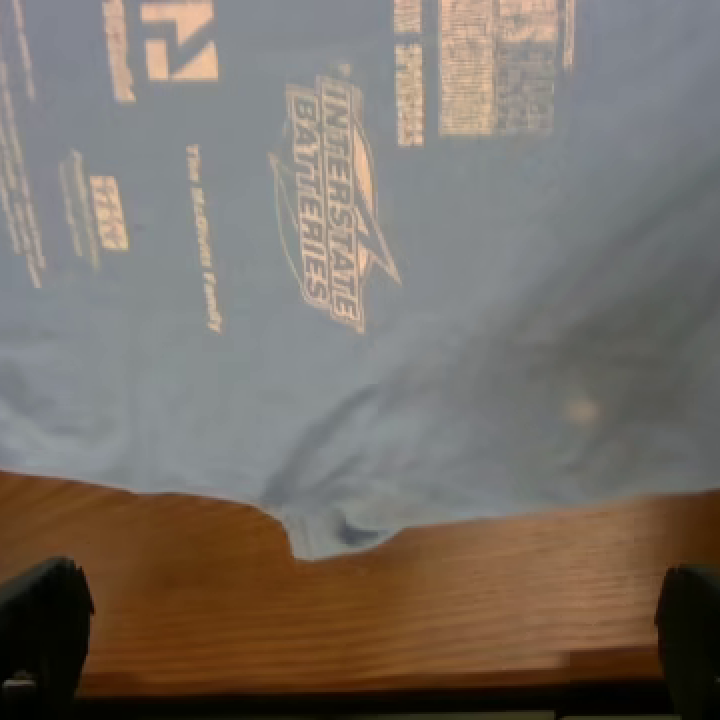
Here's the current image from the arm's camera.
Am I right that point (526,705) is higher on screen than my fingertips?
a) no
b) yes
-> a
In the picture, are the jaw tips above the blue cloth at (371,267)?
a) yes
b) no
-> b
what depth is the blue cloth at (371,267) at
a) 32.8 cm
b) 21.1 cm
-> a
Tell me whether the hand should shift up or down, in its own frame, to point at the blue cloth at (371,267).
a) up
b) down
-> b
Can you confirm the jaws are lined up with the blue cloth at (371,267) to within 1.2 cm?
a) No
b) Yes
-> a
